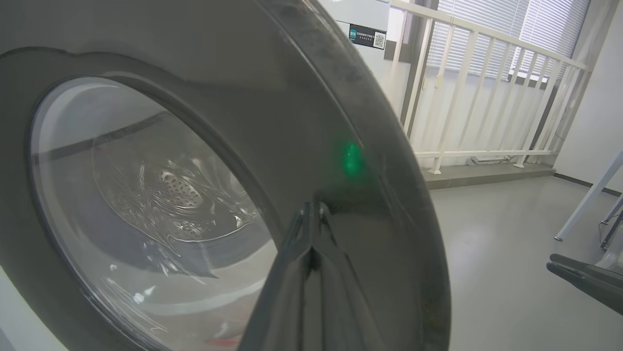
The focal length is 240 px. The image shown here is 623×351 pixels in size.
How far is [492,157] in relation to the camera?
80.18 inches

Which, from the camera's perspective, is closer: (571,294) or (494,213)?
(571,294)

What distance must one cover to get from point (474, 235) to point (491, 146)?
3.913 ft

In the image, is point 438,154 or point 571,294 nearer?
point 571,294

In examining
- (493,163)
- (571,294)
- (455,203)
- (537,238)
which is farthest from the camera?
(493,163)

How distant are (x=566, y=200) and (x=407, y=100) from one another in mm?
1349

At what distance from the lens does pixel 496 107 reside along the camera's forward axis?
181.4cm

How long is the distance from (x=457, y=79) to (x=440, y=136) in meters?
0.40

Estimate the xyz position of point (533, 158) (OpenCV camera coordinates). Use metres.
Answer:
(2.063, -0.112, 2.150)

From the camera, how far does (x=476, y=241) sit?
1114 mm

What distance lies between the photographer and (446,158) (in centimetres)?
188.8

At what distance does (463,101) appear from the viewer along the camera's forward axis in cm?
168.7

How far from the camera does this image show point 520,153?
81.14 inches

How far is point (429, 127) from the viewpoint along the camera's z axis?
5.543 feet

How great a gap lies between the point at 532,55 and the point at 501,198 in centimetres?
110.6

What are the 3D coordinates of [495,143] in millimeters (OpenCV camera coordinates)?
(1544, -224, 1969)

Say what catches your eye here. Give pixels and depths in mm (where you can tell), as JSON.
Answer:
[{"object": "white table leg", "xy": [588, 195]}, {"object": "white railing", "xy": [467, 88], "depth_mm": 1646}]

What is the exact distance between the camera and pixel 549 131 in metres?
2.06
